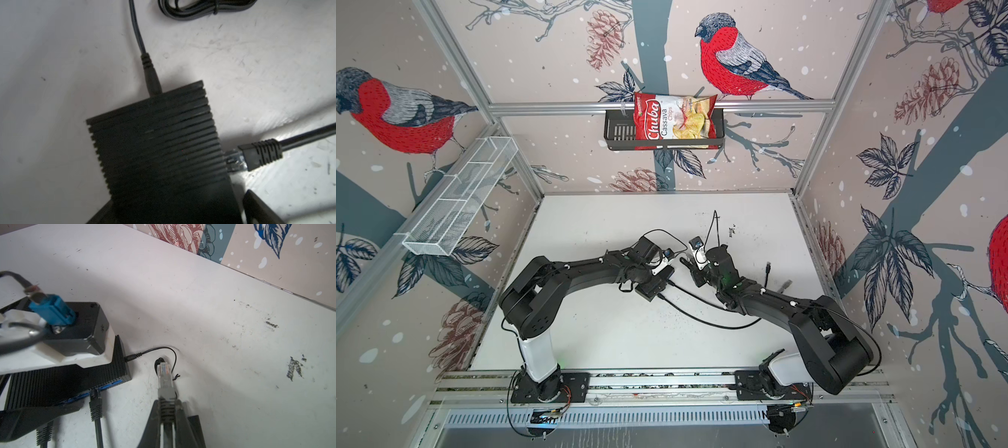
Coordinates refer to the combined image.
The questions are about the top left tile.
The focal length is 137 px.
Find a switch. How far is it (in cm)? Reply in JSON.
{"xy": [158, 147], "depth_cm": 7.2}
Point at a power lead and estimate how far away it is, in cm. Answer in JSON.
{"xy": [149, 77], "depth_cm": 8.4}
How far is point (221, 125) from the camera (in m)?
0.097
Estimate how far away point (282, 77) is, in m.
0.094
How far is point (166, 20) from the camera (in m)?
0.096
